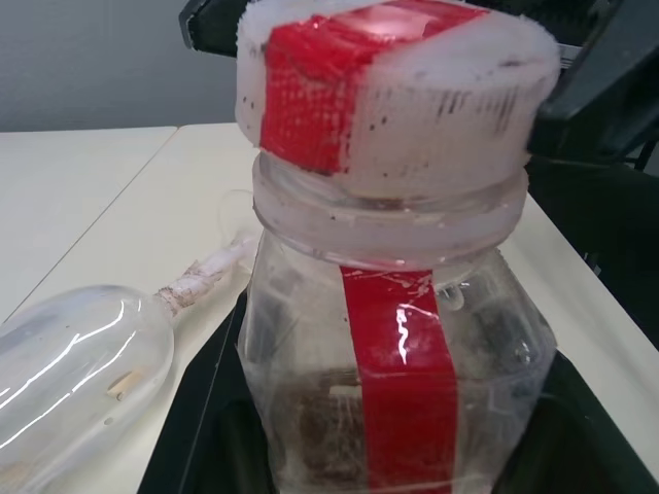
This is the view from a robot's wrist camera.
**How far away does the point at (62, 259) sit from the point where this was shot in cm? Number only.**
31.6

**Please tell me the depth of the point at (312, 468) as seen from the camera. [cm] Number only.**
6.0

**The point at (554, 418) — depth in cm? Number only.**
5.9

